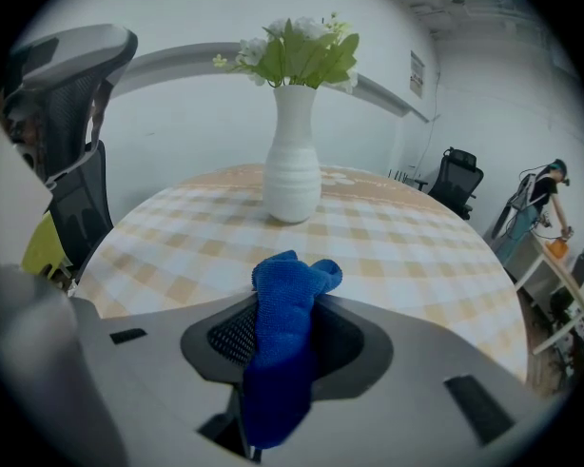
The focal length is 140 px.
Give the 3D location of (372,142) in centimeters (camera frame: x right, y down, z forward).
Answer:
(90.5, -100.7, 129.0)

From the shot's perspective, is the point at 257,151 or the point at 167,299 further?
the point at 257,151

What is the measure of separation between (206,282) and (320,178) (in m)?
0.208

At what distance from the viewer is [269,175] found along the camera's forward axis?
0.634 ft

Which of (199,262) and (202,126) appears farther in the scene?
(202,126)

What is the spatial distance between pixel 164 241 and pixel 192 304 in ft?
0.450

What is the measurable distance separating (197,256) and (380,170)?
6.875ft

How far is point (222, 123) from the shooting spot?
73.6 centimetres

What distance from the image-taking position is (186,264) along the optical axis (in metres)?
0.156

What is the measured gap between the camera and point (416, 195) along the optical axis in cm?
40.2

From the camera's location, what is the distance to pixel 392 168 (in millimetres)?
1637

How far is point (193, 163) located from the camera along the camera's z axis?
2.642 feet

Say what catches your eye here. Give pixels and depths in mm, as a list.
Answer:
- white ribbed vase (291, 158): 176 mm
- blue cloth (284, 314): 80 mm

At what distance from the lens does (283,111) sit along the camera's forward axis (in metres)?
0.147

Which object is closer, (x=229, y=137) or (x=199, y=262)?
(x=199, y=262)

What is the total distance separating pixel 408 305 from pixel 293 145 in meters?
0.238

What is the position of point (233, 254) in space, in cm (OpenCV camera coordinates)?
(-7.5, 2.8, 17.7)

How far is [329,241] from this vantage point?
0.204m
